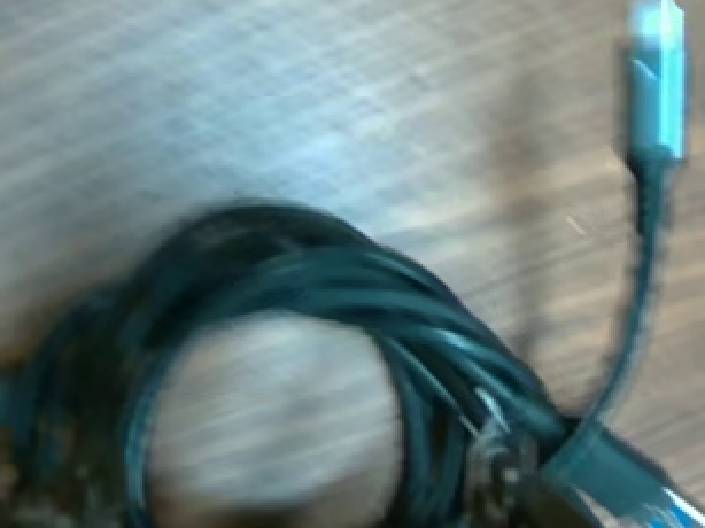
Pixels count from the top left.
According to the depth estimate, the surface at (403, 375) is 0.19 metres from the camera.
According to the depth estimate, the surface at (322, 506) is 0.18 metres from the camera.
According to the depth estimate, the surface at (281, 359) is 0.18 metres from the camera.
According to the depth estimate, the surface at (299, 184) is 0.18 metres from the camera.
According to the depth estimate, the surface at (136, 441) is 0.16 metres from the camera.
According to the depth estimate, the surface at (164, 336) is 0.16 metres from the camera.
